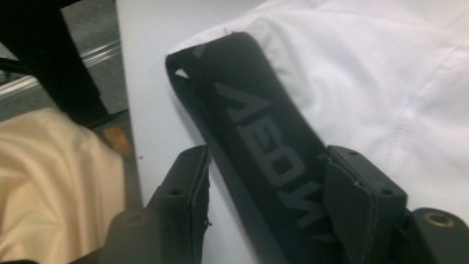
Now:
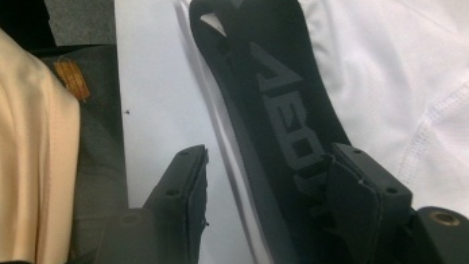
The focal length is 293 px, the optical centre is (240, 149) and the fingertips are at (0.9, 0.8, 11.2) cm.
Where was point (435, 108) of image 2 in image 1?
[415, 96]
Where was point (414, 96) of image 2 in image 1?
[386, 91]
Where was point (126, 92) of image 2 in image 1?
[138, 141]
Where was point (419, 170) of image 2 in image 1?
[408, 161]
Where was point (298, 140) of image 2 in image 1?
[277, 159]
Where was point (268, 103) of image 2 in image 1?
[243, 131]
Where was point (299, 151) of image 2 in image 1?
[280, 169]
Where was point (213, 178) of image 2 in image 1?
[211, 194]
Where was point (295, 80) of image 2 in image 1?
[265, 105]
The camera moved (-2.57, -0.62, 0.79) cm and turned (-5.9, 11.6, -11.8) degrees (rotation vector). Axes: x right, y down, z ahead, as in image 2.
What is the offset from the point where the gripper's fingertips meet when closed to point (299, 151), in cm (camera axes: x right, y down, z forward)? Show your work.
Same point in image 1: (280, 169)
Lens distortion: small
Corrected for the turn = (280, 169) rotated by (5.9, -11.6, 11.8) degrees = (219, 140)
Parallax in x = 219 - 299 = -80 px
Pixels from centre = 219 - 240 = -21 px
Depth = (focal length × move right - pixels from centre × move ahead) / parallax = (293 × (-2.57) - (-21) × 0.79) / (-80) = (-753.01 - (-16.59)) / (-80) = -736.42 / (-80) = 9.2 cm
Right of the camera = (x - centre x) × depth / focal length = (299 - 240) × 9.2 / 293 = 1.9 cm
Down from the camera = (y - centre y) × depth / focal length = (151 - 149) × 9.2 / 293 = 0.1 cm
From the fingertips = (right, down, depth) - fingertips = (1.9, 0.1, 9.2) - (0.9, 0.8, 11.2) = (1.0, -0.7, -2.0) cm
Between the fingers? maybe
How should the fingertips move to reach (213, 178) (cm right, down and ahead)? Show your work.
Same point in image 1: (211, 194)
Lens distortion: small
Corrected for the turn = (211, 194) rotated by (5.9, -11.6, 11.8) degrees = (144, 152)
Parallax in x = 144 - 213 = -69 px
Pixels from centre = 144 - 240 = -96 px
Depth = (focal length × move right - pixels from centre × move ahead) / parallax = (293 × (-2.57) - (-96) × 0.79) / (-69) = (-753.01 - (-75.84)) / (-69) = -677.17 / (-69) = 9.8 cm
Right of the camera = (x - centre x) × depth / focal length = (213 - 240) × 9.8 / 293 = -0.9 cm
Down from the camera = (y - centre y) × depth / focal length = (178 - 149) × 9.8 / 293 = 1.0 cm
From the fingertips = (right, down, depth) - fingertips = (-0.9, 1.0, 9.8) - (0.9, 0.8, 11.2) = (-1.8, 0.2, -1.4) cm
Between the fingers? yes
